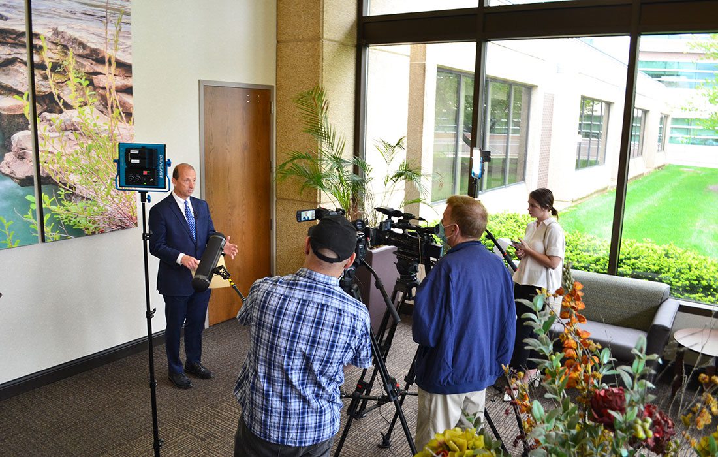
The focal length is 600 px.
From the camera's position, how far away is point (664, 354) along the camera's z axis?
3.51 ft

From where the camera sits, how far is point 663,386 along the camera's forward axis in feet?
14.4

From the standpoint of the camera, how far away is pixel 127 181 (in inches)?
133

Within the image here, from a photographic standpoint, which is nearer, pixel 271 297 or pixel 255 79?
pixel 271 297

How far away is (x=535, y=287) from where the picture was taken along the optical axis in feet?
13.2

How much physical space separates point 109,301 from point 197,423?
1.38m

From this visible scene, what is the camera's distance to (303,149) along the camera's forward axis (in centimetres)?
573

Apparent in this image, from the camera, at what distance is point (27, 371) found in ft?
13.5

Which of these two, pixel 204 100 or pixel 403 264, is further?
pixel 204 100

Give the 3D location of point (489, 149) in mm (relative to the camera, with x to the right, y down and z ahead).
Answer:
(1191, -720, 5520)

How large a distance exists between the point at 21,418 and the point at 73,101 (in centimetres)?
210

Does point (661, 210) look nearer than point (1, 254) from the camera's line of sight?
No

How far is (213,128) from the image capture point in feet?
17.2

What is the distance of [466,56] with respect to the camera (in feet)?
18.0

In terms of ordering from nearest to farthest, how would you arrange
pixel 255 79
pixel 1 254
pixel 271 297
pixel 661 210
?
pixel 271 297
pixel 1 254
pixel 661 210
pixel 255 79

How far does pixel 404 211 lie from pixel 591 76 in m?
2.10

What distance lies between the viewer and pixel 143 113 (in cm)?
465

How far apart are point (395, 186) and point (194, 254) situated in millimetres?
2432

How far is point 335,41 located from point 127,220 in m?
2.56

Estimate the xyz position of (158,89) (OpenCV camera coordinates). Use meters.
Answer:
(-1.57, -1.09, 4.75)

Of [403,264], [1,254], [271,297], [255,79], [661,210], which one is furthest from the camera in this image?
[255,79]

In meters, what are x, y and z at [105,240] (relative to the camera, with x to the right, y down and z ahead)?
(-1.89, 0.09, 4.49)

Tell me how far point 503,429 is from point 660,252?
2.03 m
